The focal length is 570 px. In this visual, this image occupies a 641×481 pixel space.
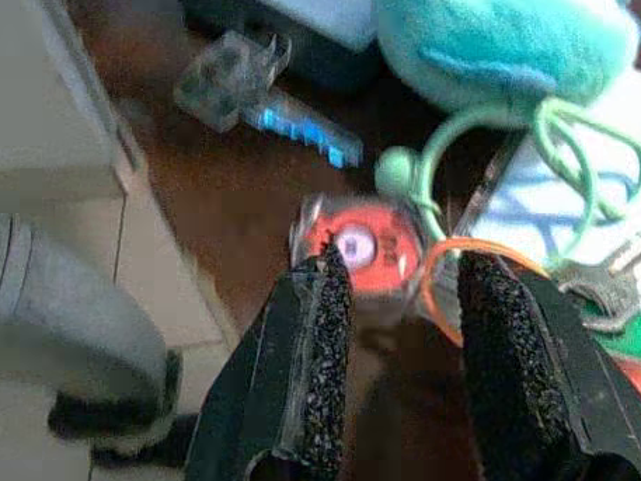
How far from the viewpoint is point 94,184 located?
90.0 centimetres

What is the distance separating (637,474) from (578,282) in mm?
72

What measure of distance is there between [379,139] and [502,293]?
0.262 feet

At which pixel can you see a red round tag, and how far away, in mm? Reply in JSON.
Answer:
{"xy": [356, 247], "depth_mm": 140}

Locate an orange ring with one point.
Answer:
[450, 286]

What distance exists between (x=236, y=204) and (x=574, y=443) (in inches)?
4.10

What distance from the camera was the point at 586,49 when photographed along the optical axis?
12.3 centimetres

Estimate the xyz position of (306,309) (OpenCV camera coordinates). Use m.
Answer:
(-0.002, 0.010, 0.087)

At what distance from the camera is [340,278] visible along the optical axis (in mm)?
99

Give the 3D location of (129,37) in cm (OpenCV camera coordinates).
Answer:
(-5.9, -6.3, 17.6)

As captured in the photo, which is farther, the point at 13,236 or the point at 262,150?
the point at 13,236

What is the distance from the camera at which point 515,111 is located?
13.3cm

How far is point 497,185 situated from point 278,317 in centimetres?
8.6

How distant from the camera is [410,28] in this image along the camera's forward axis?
0.129m

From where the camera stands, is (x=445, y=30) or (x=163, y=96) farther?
(x=163, y=96)

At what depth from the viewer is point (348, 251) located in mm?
140

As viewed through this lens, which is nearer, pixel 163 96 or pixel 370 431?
pixel 370 431

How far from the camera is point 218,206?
0.490ft

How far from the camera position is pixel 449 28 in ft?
0.410
